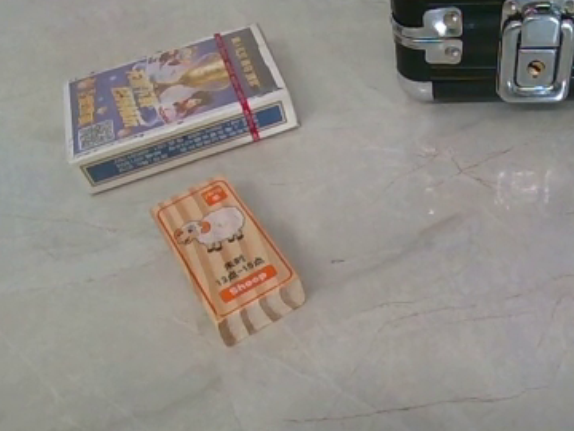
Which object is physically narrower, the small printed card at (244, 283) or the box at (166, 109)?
small printed card

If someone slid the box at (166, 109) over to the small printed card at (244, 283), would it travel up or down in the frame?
down

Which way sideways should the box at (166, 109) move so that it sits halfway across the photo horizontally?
right

